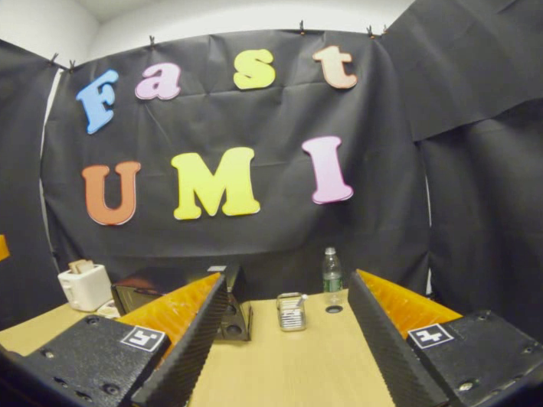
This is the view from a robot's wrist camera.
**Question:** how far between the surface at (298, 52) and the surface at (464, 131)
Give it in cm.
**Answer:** approx. 90.6 cm

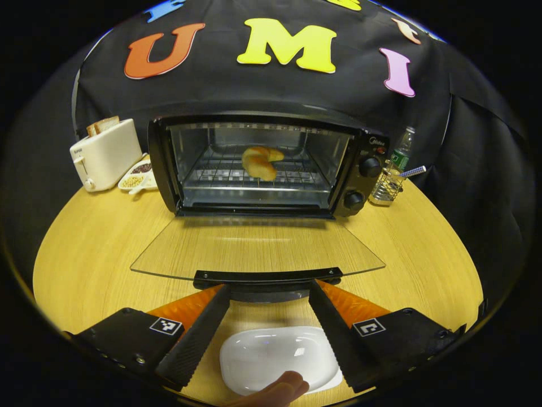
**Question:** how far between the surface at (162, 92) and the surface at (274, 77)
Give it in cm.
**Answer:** approx. 37.7 cm

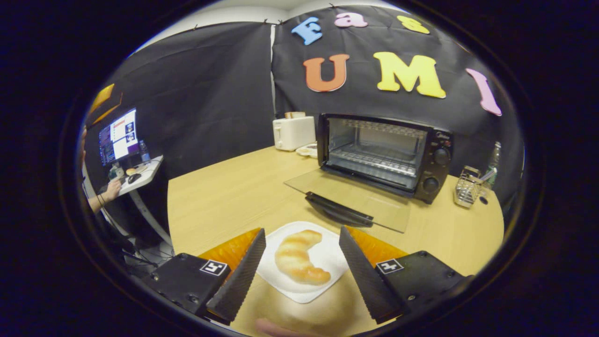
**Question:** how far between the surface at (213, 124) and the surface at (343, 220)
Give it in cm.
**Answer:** approx. 105.3 cm

